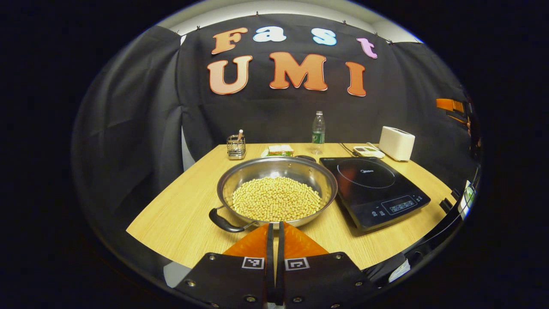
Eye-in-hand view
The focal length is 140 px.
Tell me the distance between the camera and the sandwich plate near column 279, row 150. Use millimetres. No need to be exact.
603 mm.
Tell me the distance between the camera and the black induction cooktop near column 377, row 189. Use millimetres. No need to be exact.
281 mm.
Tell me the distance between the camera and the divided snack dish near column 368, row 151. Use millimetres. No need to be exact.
597 mm.
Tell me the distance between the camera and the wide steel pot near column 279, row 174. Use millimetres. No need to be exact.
410 mm.
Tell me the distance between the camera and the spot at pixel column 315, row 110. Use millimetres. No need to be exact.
786 mm.
